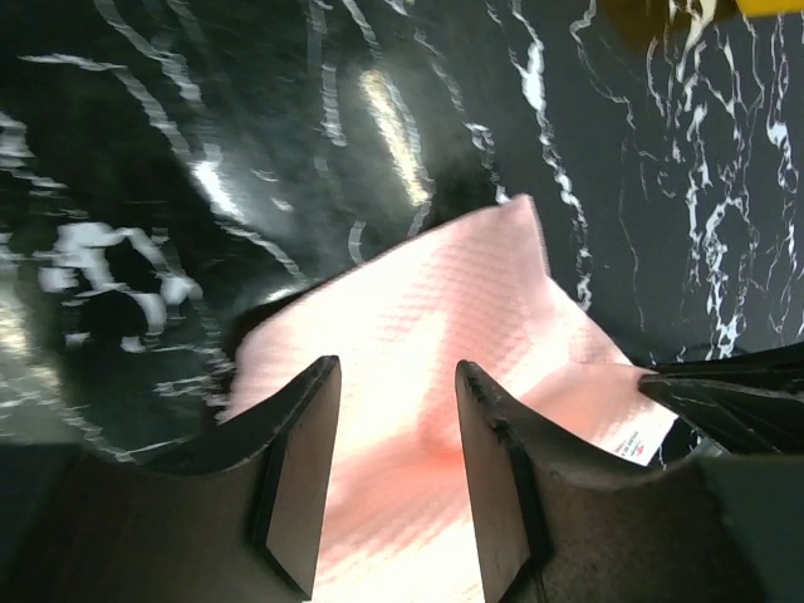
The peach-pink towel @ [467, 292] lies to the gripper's right.
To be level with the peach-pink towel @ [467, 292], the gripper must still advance 71 millimetres.
